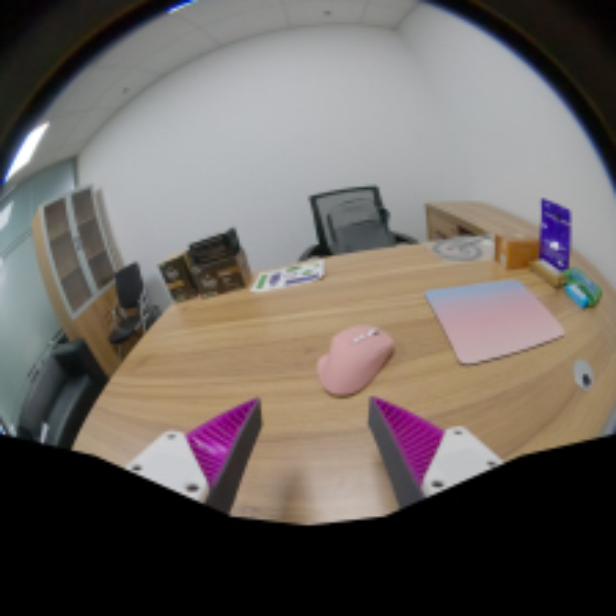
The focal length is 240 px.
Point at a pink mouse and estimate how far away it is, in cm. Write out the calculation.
Position in the image: (356, 356)
Endpoints: (331, 345), (375, 374)
Span in the image = √((375 − 331)² + (374 − 345)²) = 53 px
Real span ≈ 6.8 cm
Distance = focal length × real span / span in the image = 240 × 6.8 / 53 = 30.8 cm
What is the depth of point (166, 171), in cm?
155.1
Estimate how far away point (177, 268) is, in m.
0.653
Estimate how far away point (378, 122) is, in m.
1.324
